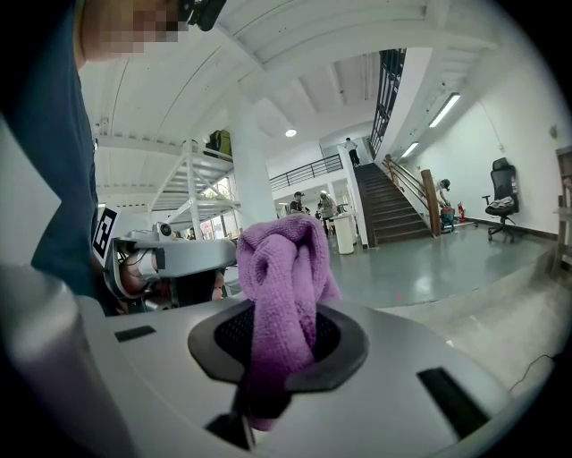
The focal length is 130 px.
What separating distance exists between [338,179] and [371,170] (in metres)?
1.669

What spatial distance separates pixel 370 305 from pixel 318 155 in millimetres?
7370

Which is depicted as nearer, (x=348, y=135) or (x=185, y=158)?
(x=185, y=158)

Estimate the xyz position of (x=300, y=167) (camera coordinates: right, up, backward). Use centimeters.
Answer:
(85.9, 320.1, -699.5)

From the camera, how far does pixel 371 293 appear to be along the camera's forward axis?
3.633 ft

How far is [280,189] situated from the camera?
767.9cm

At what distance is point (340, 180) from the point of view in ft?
20.312

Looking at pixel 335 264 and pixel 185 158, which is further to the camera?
pixel 335 264

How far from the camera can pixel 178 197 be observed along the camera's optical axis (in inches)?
64.06

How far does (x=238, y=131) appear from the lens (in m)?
1.135

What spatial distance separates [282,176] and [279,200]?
1.448m

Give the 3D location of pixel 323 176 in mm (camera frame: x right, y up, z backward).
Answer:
(1968, 2513, -6451)

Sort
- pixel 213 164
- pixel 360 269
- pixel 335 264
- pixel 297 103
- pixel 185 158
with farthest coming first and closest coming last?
pixel 297 103 → pixel 335 264 → pixel 360 269 → pixel 213 164 → pixel 185 158

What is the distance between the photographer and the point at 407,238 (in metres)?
2.169

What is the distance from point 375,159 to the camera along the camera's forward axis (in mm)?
4810

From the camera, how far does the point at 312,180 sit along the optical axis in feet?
22.146

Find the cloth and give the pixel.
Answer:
(284,287)

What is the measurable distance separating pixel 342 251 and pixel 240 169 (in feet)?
7.408
